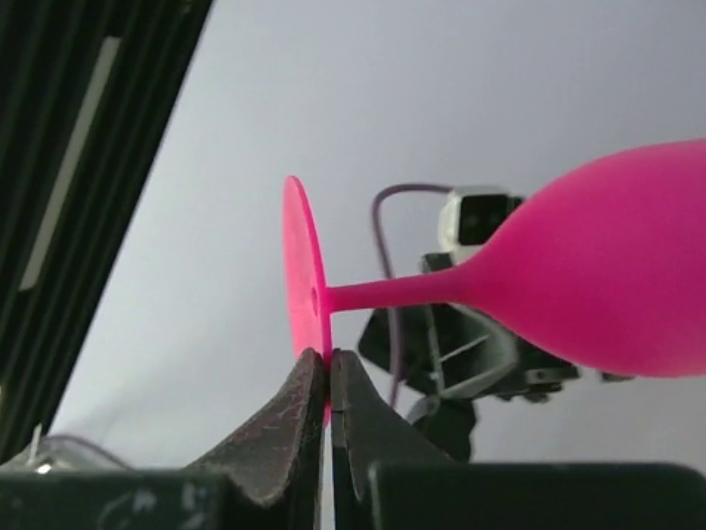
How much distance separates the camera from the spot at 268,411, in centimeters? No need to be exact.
Looks like 10 cm.
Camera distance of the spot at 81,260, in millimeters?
2694 mm, roughly.
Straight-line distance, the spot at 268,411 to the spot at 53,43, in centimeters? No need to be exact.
About 224 cm, straight-line.
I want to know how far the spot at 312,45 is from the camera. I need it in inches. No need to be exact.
It's roughly 29 in from the lens.
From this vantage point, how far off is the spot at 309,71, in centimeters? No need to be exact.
The camera is 74 cm from the spot at 309,71.
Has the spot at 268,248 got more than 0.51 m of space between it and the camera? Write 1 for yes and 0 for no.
1
